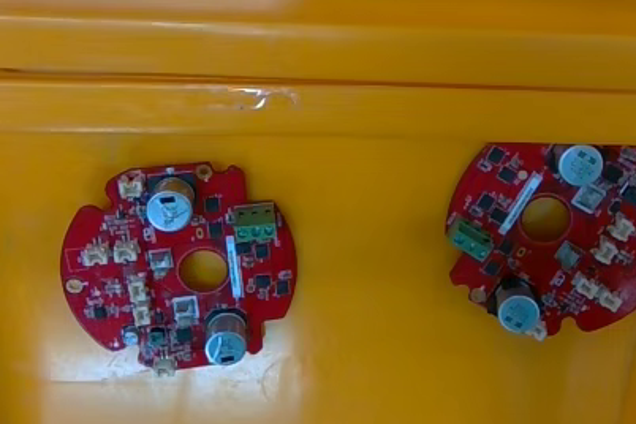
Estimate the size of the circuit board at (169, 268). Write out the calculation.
True span ≈ 9.3 cm
Opposite edges: (64, 284), (295, 249)
Span in pixels = √((295 − 64)² + (284 − 249)²) = 234 px
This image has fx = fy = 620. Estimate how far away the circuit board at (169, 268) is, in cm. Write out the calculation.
Depth = focal length × true span ÷ span in pixels = 620 × 9.3 ÷ 234 = 24.6 cm
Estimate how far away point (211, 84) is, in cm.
17.0
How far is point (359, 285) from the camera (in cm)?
26.6
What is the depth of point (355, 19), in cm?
17.4
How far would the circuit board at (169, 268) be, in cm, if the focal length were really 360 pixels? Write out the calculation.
Depth = focal length × true span ÷ span in pixels = 360 × 9.3 ÷ 234 = 14.3 cm
